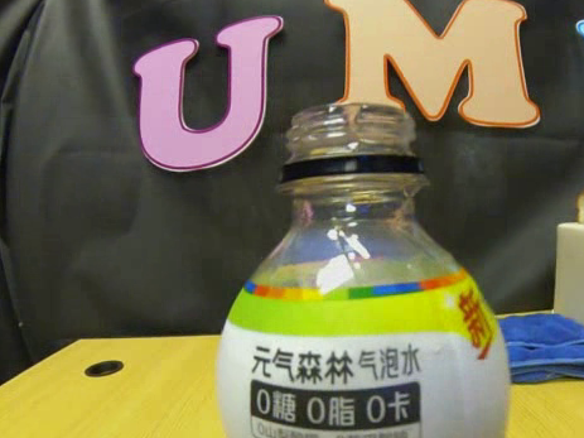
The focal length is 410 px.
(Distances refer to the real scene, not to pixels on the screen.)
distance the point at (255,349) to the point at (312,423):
0.8 inches
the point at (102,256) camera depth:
28.3 inches
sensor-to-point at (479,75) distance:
25.0 inches
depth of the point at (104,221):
28.6 inches
